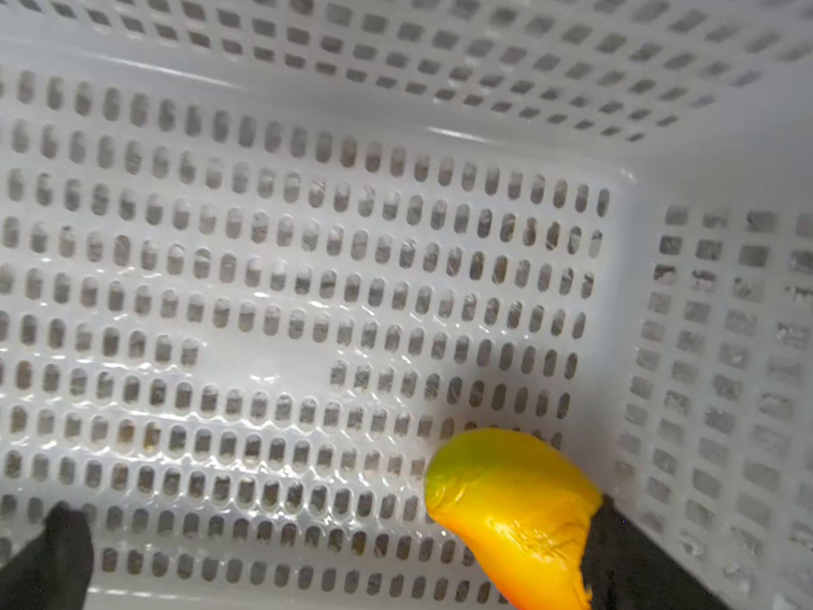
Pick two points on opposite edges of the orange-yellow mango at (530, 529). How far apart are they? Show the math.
Real size ≈ 4.6 cm
Edge pixels: (485, 572), (587, 477)
Size in the image = √((587 − 485)² + (572 − 477)²) = 139 px
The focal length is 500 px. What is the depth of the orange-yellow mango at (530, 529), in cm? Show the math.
Distance = focal length × real size / size in the image = 500 × 4.6 / 139 = 16.5 cm
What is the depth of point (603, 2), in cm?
12.1
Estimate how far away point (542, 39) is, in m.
0.135
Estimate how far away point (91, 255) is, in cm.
18.3
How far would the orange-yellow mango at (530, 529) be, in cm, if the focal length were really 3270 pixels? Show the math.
Distance = focal length × real size / size in the image = 3270 × 4.6 / 139 = 108.2 cm
